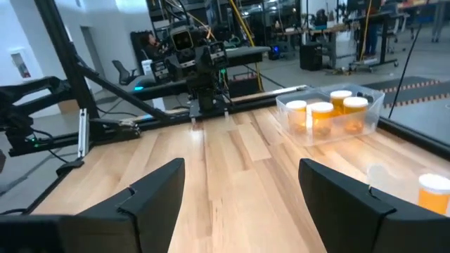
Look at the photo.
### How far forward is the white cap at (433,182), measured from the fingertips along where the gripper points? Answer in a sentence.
The white cap at (433,182) lies ahead of the gripper tips, along the gripper axis, by 11.1 cm.

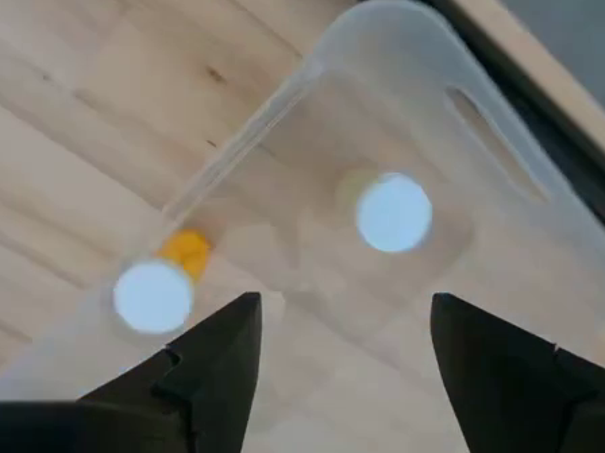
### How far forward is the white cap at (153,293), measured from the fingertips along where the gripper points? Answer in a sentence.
The white cap at (153,293) lies ahead of the gripper tips, along the gripper axis, by 4.0 cm.

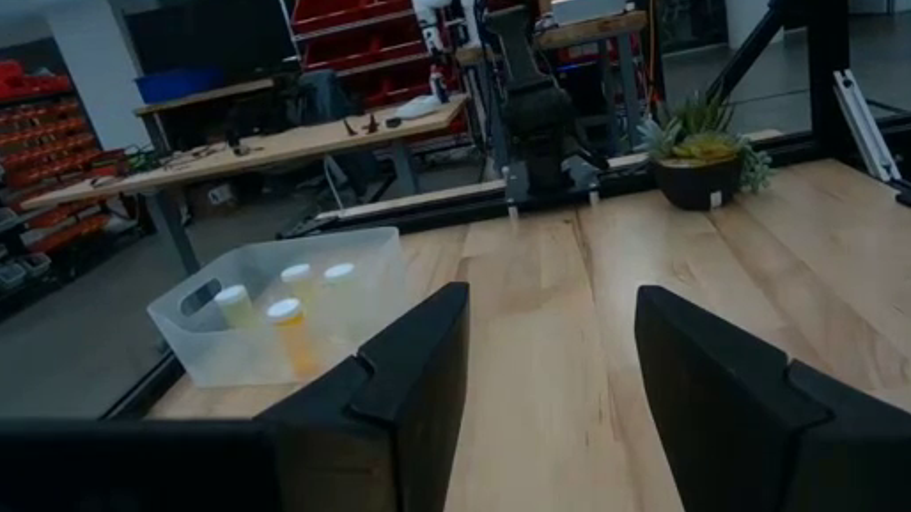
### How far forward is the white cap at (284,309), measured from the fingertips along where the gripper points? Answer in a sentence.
The white cap at (284,309) lies ahead of the gripper tips, along the gripper axis, by 31.2 cm.

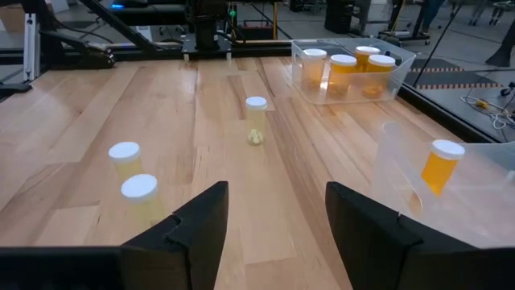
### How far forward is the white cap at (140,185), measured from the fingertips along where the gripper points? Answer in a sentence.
The white cap at (140,185) lies ahead of the gripper tips, along the gripper axis, by 8.4 cm.

